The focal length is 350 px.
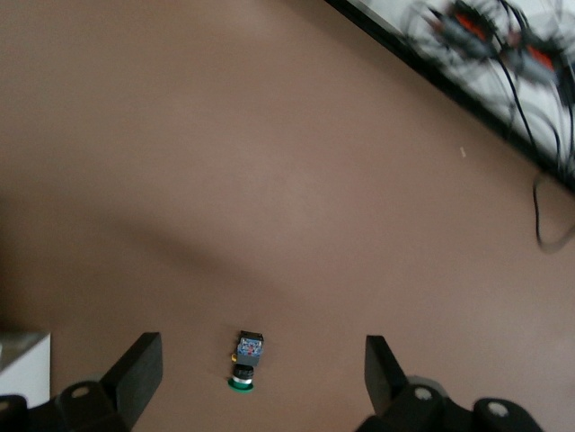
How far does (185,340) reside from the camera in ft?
1.652

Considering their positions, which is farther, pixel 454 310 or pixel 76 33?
pixel 454 310

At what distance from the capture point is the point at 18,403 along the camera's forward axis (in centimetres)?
10.5

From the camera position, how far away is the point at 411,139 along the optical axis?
542 mm

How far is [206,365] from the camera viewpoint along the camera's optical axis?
0.512 metres

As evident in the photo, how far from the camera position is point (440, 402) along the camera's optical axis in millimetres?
101

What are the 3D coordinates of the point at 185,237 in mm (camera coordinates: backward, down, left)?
(-493, 28, 148)

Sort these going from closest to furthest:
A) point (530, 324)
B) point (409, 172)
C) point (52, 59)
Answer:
point (52, 59) < point (409, 172) < point (530, 324)

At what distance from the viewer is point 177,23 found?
0.470m

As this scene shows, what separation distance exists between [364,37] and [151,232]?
0.422 metres

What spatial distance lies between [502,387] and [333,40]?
0.647 metres

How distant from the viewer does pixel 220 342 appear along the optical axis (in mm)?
513

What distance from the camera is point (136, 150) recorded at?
0.473 meters

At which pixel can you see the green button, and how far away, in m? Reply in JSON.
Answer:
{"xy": [244, 361], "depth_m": 0.491}

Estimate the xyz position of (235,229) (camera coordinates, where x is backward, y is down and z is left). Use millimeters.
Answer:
(-505, 18, 78)

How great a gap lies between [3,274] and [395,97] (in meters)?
0.605

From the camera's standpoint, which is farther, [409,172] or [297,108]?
[409,172]

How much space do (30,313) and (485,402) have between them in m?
0.550
